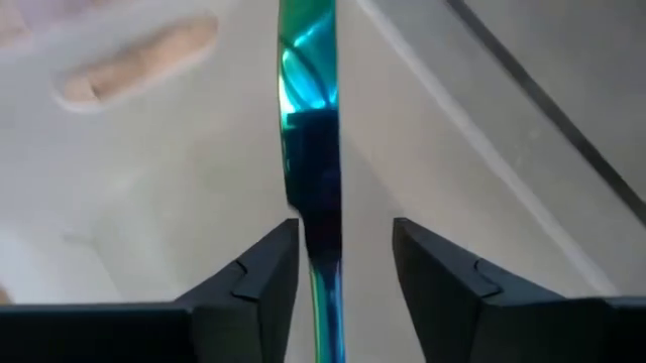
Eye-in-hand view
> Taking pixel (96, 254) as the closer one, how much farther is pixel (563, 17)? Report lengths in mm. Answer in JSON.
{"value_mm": 85}
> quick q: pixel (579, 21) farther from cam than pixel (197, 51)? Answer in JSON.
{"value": true}
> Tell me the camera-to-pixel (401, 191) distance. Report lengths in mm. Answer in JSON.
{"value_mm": 174}
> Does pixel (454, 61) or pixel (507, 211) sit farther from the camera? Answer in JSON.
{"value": "pixel (454, 61)"}
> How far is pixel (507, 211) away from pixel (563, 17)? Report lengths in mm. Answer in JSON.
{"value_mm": 162}
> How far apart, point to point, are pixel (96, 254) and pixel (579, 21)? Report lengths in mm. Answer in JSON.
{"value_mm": 340}
